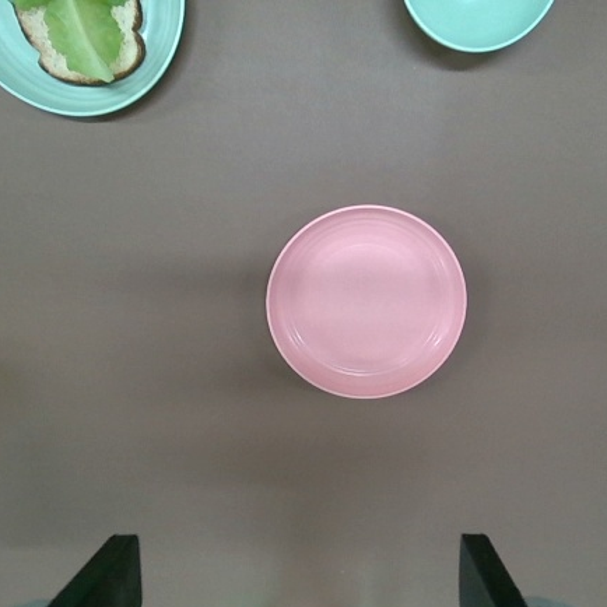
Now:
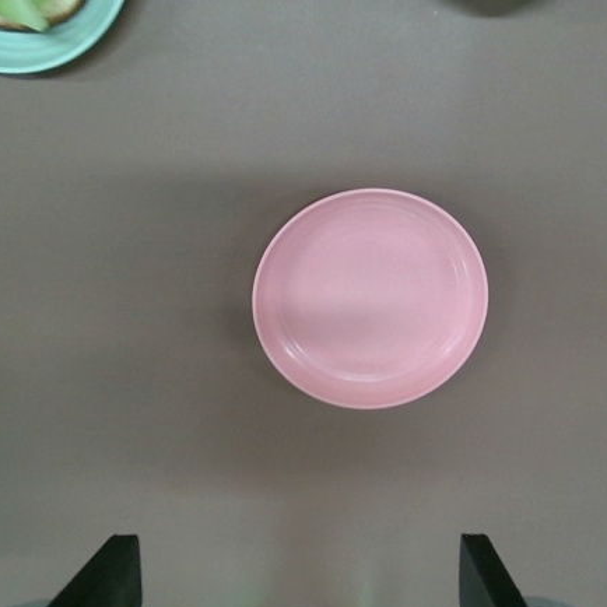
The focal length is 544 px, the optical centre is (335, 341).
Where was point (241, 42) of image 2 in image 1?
[260, 91]
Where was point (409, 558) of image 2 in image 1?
[408, 553]
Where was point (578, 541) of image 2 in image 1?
[566, 537]
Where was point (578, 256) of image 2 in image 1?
[544, 264]
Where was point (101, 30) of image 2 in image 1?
[152, 83]
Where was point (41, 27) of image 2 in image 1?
[109, 80]
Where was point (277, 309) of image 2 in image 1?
[287, 310]
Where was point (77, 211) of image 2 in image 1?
[123, 227]
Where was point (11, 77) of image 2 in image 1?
[79, 120]
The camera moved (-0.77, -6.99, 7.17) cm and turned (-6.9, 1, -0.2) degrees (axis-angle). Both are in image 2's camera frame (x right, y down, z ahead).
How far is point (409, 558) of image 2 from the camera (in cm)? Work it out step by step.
Match in image 1: (408, 553)
Lens distortion: small
Corrected for the turn = (408, 553) rotated by (6.9, -1, 0.2) degrees = (395, 480)
Shift in y = 480 - 558 = -78 px
Pixels from centre = 480 - 341 = 139 px
Depth = (focal length × move down - pixels from centre × move ahead) / shift = (544 × (-6.99) - 139 × 7.17) / (-78) = (-3802.56 - 996.63) / (-78) = -4799.19 / (-78) = 61.5 cm
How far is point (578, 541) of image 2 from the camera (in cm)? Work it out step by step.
Match in image 1: (566, 537)
Lens distortion: small
Corrected for the turn = (566, 537) rotated by (6.9, -1, 0.2) degrees = (547, 465)
Shift in y = 465 - 541 = -76 px
Pixels from centre = 465 - 341 = 124 px
Depth = (focal length × move down - pixels from centre × move ahead) / shift = (544 × (-6.99) - 124 × 7.17) / (-76) = (-3802.56 - 889.08) / (-76) = -4691.64 / (-76) = 61.7 cm
